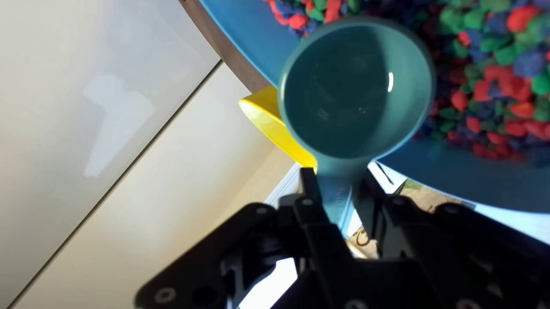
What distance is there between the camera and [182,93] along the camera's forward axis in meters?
1.815

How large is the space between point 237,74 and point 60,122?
135.8 centimetres

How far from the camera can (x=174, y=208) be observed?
1.951 meters

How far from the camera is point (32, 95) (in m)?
1.429

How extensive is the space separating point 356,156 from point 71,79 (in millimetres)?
1720

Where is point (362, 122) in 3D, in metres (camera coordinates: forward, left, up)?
(0.151, -0.040, 0.016)

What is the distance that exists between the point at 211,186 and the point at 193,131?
37.2 cm

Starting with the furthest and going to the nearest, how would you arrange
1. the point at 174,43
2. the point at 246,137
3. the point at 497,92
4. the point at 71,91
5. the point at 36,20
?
the point at 246,137 > the point at 174,43 > the point at 71,91 > the point at 36,20 > the point at 497,92

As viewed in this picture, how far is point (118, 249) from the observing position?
1865 millimetres

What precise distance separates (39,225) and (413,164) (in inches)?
78.07

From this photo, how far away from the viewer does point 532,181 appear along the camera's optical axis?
0.119m

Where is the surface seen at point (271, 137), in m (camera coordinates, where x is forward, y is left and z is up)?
(0.439, 0.009, 0.025)

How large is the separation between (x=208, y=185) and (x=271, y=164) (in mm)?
447

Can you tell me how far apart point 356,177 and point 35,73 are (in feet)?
5.674

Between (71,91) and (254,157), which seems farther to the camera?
(254,157)

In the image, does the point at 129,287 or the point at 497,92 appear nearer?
the point at 497,92

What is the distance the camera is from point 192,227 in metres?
2.034

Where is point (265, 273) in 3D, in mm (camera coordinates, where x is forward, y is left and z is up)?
(120, 5, -45)

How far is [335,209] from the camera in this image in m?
0.164

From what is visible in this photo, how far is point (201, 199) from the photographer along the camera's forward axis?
6.596 ft

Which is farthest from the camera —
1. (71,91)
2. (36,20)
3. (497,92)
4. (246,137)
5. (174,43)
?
(246,137)

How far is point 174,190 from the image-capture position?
6.309 ft
